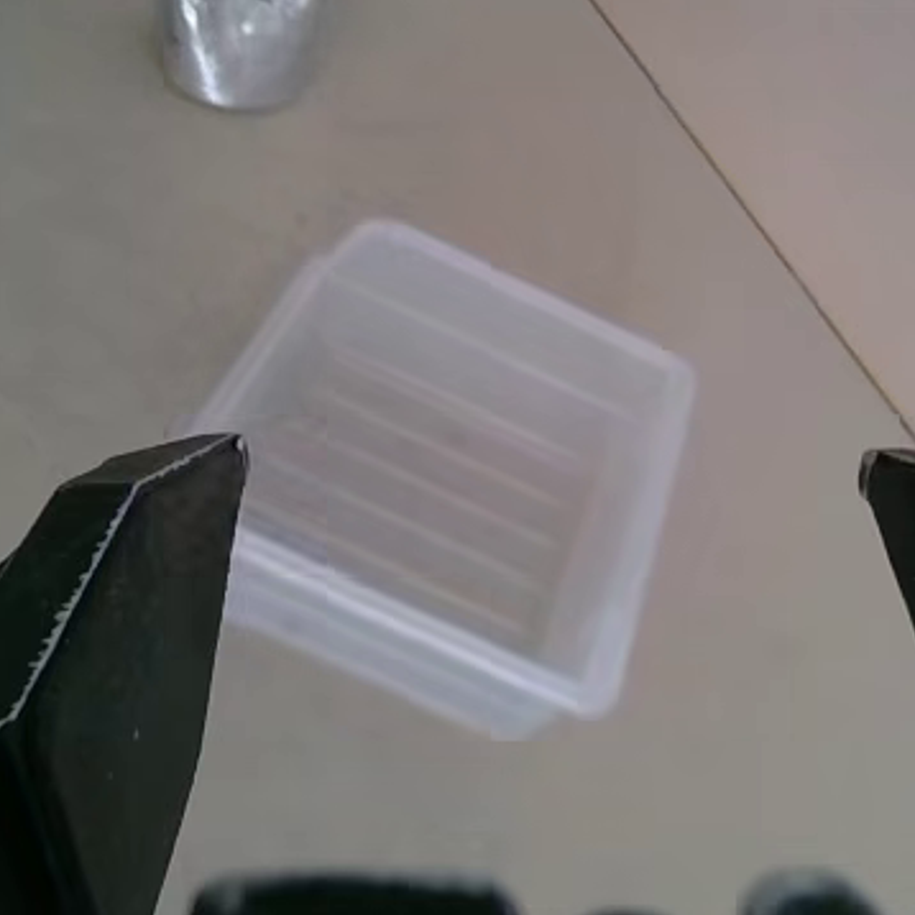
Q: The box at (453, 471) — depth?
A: 28.0 centimeters
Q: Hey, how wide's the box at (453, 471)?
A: 12.6 centimeters
